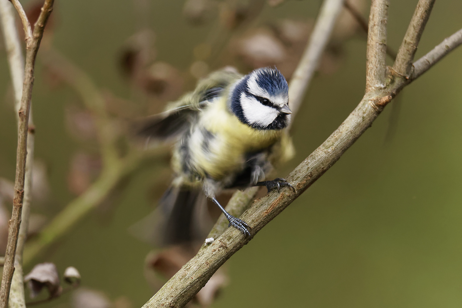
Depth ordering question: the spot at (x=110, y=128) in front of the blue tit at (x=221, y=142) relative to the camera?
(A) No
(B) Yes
A

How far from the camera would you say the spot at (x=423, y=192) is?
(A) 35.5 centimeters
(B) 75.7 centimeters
A

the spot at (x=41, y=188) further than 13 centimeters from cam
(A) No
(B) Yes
B

